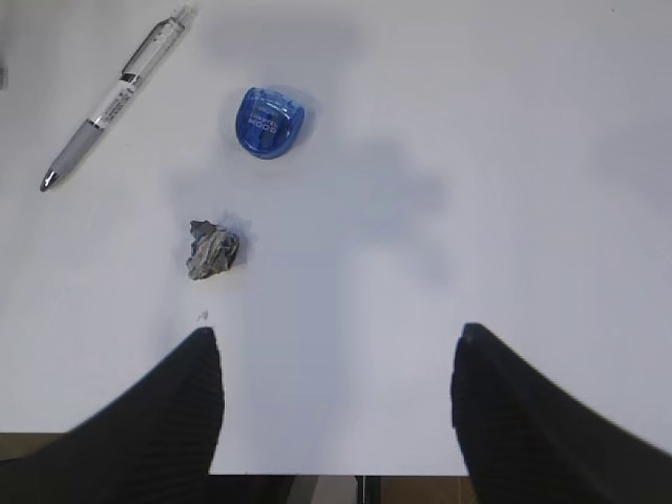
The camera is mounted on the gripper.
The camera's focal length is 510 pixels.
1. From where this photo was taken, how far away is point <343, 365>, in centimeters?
31.4 centimeters
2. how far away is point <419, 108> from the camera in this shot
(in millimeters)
317 millimeters
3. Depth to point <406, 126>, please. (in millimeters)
317 millimeters
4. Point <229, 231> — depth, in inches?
12.6 inches
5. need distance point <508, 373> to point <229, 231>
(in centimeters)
24.8 centimeters
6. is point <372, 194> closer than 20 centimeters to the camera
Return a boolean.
false
